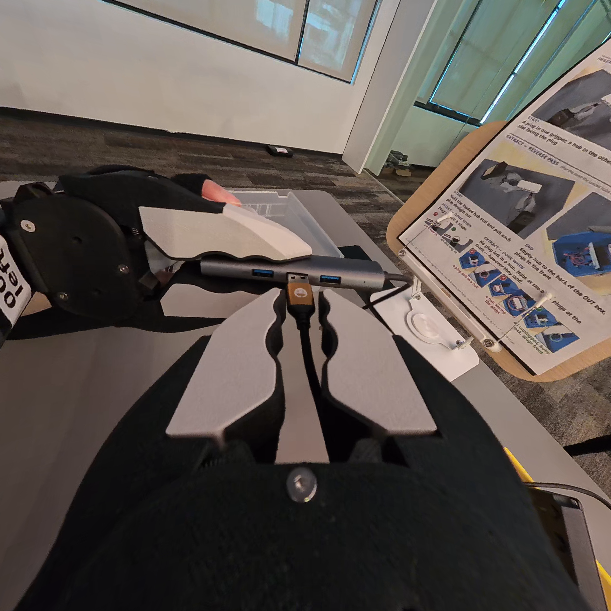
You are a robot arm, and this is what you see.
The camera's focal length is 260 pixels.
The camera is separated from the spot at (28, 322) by thirteen inches.
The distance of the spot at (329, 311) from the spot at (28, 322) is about sixteen inches.
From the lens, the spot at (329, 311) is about four inches away.
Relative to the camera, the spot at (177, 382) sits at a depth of three inches.
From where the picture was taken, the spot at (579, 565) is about nine inches away.
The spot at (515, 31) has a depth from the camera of one hundred thirty-one inches.
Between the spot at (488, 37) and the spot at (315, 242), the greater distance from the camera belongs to the spot at (488, 37).
